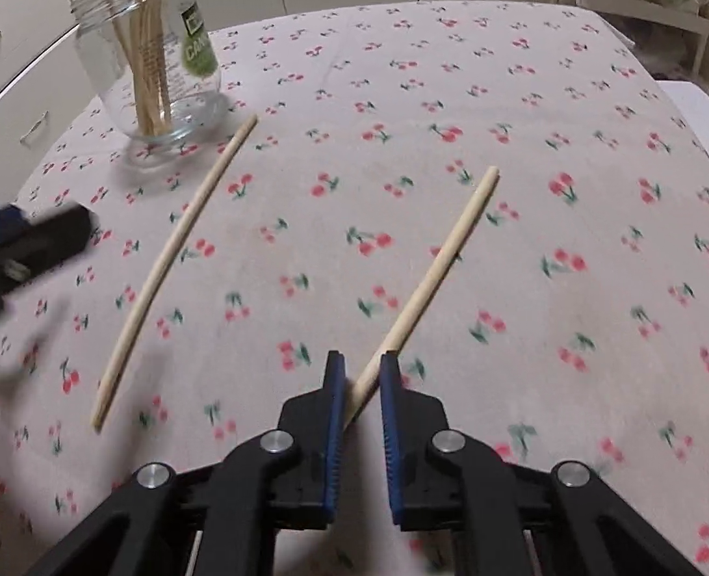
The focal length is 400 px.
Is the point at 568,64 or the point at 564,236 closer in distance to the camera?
the point at 564,236

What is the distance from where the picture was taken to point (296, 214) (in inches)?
7.00

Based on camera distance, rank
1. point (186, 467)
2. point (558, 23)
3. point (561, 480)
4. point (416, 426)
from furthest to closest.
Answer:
point (558, 23) > point (186, 467) > point (416, 426) > point (561, 480)

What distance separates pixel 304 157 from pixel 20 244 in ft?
0.48

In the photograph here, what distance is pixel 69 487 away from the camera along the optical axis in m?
0.12

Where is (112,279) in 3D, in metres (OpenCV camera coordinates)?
(-0.124, -0.003, 0.177)

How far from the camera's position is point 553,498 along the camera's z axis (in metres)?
0.06

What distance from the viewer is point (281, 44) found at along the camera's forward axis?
289mm

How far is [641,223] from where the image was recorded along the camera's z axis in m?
0.14

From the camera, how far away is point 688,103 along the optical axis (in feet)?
1.37

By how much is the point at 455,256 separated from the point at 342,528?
0.11 m

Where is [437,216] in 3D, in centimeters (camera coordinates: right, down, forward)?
(3.5, -3.0, 16.4)

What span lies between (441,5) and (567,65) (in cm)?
13.8

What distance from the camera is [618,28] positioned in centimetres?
60.1

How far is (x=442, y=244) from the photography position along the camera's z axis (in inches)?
6.13

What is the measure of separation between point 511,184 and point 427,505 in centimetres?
14.6

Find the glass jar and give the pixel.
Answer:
(153, 52)

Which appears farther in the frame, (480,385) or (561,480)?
(480,385)
